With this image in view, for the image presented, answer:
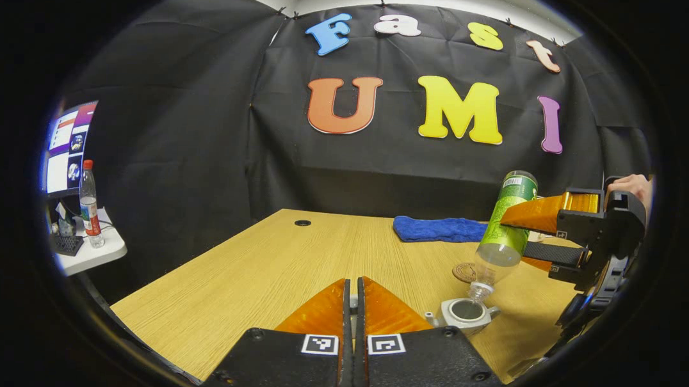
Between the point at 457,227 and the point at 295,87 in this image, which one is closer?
the point at 457,227

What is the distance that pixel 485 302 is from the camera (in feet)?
0.758

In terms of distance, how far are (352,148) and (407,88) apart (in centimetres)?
35.8

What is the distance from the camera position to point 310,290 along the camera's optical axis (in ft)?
0.975

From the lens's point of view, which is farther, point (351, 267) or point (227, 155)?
point (227, 155)

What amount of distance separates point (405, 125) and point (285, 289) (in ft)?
2.291

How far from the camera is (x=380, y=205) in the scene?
75.7 centimetres

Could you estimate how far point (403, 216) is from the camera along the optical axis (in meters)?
0.681

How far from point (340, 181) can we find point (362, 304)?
2.253 feet

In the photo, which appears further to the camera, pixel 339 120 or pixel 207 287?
pixel 339 120

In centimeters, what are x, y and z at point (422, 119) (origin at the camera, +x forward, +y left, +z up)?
(68.0, -28.8, 31.7)

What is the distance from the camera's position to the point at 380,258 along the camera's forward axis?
0.429 m

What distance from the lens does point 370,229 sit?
624 millimetres

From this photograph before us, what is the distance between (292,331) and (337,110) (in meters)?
0.824

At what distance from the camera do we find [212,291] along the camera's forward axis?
9.57 inches

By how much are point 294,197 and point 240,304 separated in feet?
2.116

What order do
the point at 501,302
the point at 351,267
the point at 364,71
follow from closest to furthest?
1. the point at 501,302
2. the point at 351,267
3. the point at 364,71

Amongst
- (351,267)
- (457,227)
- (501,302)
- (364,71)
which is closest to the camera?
(501,302)

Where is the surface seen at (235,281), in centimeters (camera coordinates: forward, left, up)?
(28.6, 18.8, -17.1)

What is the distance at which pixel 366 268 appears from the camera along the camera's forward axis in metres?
0.380

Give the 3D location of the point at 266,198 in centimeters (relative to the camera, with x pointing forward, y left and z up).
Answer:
(87.6, 35.1, -2.5)

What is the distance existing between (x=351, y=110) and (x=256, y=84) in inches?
19.59

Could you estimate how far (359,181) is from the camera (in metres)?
0.759
